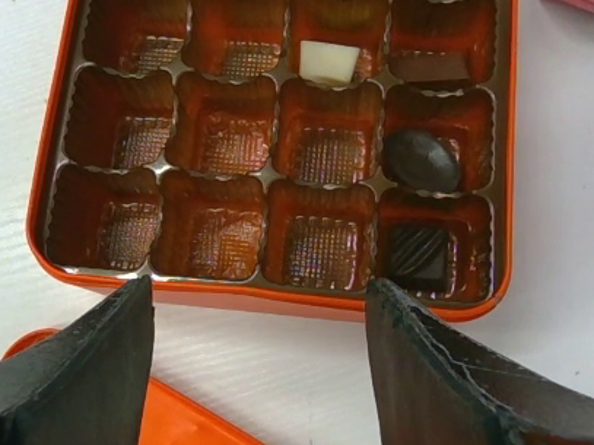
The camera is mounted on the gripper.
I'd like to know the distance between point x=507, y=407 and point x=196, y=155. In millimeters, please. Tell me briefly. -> distance from point x=507, y=407 to point x=196, y=155 is roughly 234 millimeters
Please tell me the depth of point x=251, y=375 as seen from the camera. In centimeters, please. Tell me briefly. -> The distance between the lens and point x=251, y=375 is 27.7 centimeters.
